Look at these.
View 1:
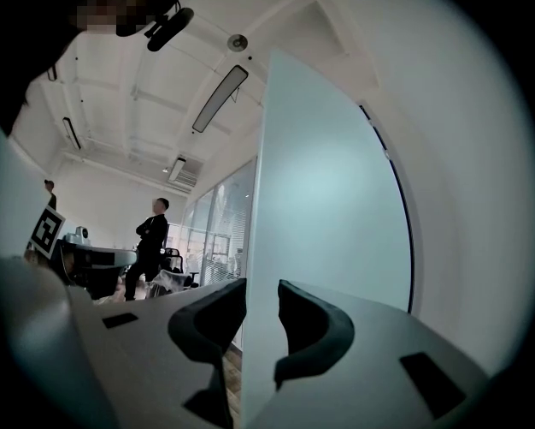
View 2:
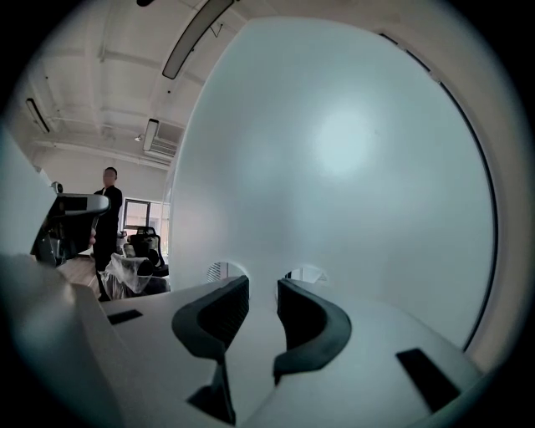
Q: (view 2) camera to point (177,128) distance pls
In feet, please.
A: 8.5
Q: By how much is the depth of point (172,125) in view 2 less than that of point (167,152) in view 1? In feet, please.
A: 1.8
